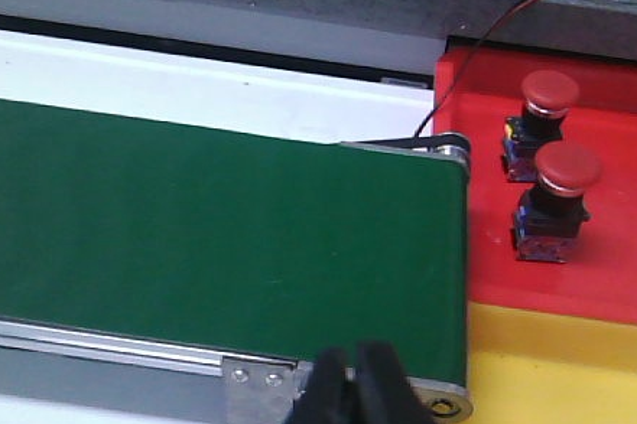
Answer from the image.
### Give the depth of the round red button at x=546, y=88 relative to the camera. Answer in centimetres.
46.6 centimetres

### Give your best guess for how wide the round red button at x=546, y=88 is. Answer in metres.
0.036 metres

